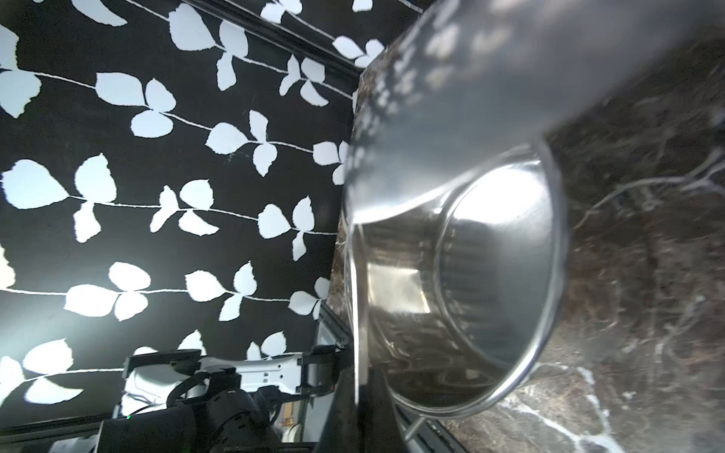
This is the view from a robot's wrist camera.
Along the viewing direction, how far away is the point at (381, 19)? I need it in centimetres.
Roughly 61.5 cm.
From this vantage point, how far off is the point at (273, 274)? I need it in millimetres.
It's about 772 mm away.
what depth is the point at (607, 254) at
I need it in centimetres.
Somewhere near 23.6 cm.
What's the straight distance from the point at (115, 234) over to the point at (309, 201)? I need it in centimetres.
Close to 47.9 cm.
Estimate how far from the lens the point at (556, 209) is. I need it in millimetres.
Roughly 132 mm from the viewpoint.
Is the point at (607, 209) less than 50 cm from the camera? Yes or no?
Yes
